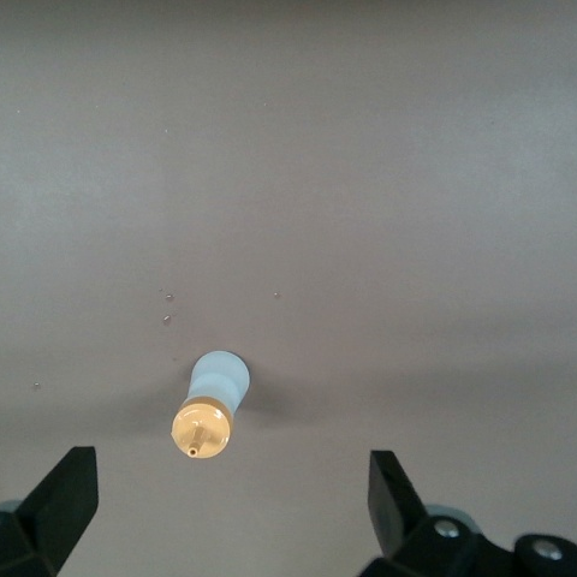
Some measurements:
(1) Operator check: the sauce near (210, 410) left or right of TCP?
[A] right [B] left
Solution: B
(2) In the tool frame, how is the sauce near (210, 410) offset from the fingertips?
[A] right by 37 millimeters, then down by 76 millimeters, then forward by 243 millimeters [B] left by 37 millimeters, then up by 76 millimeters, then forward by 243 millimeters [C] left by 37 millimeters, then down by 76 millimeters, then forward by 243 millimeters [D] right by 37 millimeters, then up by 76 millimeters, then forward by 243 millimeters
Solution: C
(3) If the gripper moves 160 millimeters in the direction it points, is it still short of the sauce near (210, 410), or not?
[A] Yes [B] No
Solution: A
